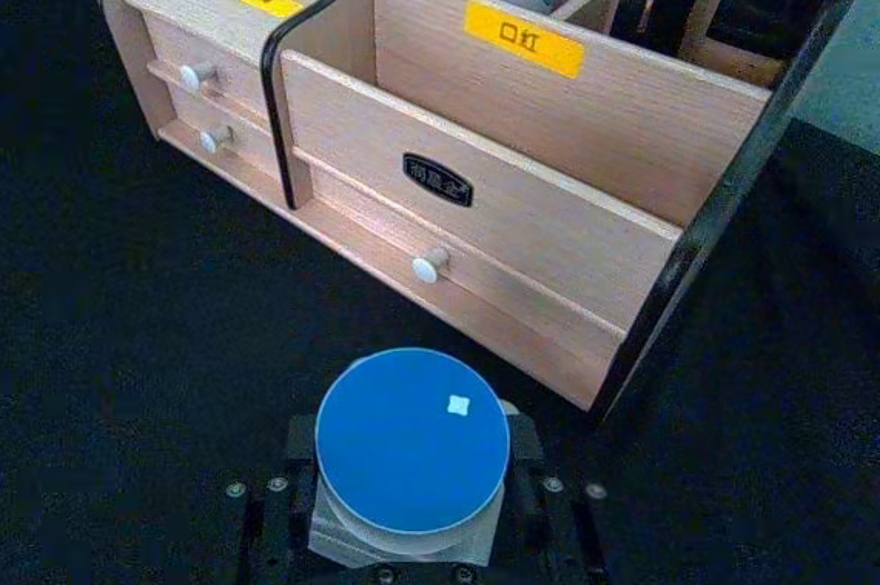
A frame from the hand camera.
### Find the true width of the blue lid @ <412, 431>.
around 47 millimetres

